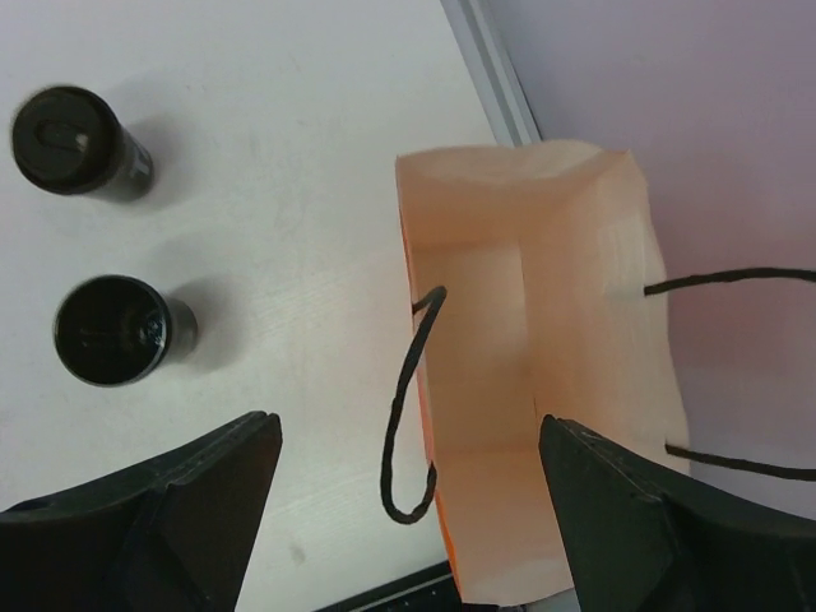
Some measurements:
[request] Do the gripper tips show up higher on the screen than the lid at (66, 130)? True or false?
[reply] False.
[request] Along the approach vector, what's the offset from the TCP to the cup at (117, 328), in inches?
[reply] Close to 6.8 inches.
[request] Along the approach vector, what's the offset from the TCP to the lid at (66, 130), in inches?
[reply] Close to 10.3 inches.
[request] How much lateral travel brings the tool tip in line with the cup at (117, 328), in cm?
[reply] Roughly 23.9 centimeters left for the cup at (117, 328).
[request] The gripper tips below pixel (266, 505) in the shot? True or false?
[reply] False.
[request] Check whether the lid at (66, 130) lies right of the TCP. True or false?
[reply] false
